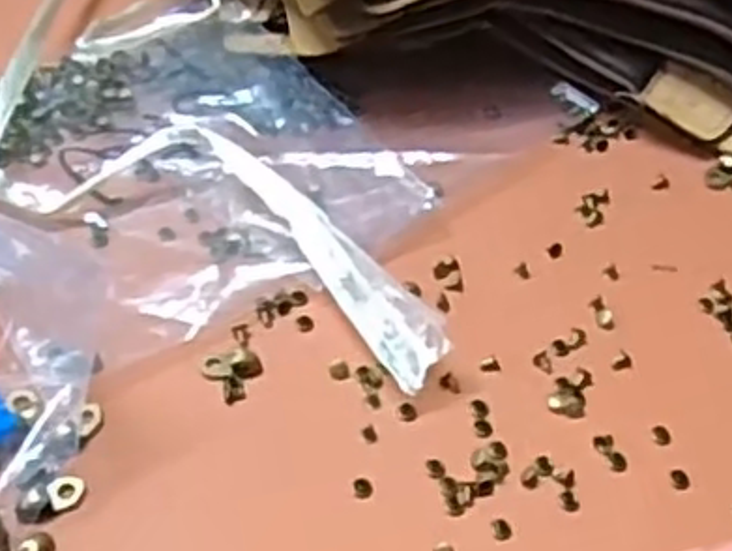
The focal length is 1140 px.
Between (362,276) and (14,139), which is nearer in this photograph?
(362,276)

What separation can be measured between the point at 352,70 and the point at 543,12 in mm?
78

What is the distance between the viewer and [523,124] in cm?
43.0

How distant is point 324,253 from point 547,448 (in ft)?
0.300

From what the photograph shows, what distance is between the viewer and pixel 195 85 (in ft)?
1.434

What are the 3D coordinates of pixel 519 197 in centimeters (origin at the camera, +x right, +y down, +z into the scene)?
(5.5, -2.8, 40.3)

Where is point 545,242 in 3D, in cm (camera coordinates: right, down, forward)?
(6.2, -1.1, 38.9)

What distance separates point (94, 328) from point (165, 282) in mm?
29

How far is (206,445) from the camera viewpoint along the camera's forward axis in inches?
13.05

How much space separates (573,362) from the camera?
35.4 centimetres

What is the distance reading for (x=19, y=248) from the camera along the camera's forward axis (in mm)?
374

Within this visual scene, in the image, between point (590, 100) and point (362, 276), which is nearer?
point (362, 276)

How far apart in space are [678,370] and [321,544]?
124 mm

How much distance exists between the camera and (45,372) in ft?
1.101

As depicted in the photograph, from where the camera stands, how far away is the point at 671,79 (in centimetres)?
42.3

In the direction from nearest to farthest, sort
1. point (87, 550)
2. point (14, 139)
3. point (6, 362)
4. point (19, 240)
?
point (87, 550), point (6, 362), point (19, 240), point (14, 139)

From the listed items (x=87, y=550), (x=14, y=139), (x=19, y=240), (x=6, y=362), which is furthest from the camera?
(x=14, y=139)

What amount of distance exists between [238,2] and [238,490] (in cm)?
21.8

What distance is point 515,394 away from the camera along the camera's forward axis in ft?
1.131

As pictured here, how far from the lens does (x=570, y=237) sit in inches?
15.41

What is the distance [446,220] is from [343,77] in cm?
8.5

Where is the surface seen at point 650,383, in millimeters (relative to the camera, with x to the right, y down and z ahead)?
(87, 33, 350)

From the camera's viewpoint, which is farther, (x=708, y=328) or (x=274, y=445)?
(x=708, y=328)
